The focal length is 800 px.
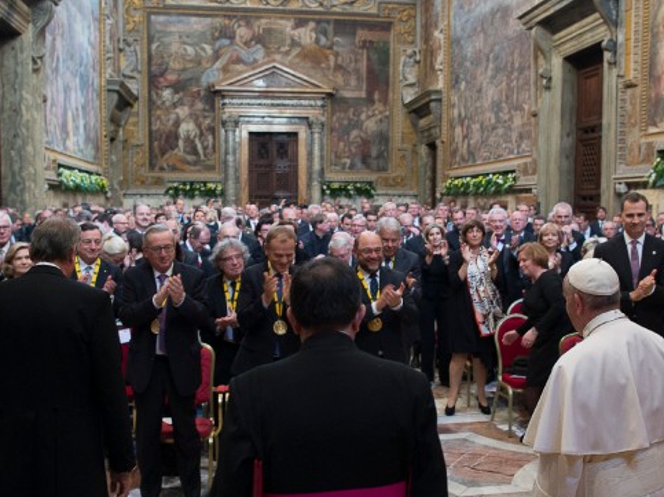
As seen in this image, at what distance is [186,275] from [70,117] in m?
14.8

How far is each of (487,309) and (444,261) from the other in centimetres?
71

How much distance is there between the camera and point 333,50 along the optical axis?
28.0 metres

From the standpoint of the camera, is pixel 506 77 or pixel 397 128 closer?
pixel 506 77

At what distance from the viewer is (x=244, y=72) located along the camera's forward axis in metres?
27.6

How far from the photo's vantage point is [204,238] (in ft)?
31.5

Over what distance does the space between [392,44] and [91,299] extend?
2635cm

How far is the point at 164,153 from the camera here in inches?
1082

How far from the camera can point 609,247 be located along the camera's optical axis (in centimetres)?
609

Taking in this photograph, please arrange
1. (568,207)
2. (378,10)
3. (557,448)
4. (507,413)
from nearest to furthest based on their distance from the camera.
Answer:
(557,448), (507,413), (568,207), (378,10)

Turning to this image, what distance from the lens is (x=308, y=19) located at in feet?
91.3

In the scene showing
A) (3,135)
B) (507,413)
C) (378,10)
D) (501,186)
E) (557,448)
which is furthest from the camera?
(378,10)

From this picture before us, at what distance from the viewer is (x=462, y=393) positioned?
9016mm

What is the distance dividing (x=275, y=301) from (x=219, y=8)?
23.8m

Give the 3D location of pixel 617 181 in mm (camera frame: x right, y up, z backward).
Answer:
(5075, 1181, -14239)

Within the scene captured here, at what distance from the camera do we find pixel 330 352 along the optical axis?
2219mm

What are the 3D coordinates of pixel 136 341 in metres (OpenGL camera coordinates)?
(-1.26, -0.60, -5.18)

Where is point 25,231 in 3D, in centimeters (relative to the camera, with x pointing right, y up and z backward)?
(-397, 22, -1052)

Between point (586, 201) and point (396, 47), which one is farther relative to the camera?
point (396, 47)

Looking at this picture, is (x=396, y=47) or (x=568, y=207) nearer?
(x=568, y=207)

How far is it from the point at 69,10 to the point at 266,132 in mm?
10171

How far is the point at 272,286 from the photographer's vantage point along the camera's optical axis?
4.98 metres

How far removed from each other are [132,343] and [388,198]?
23.6 meters
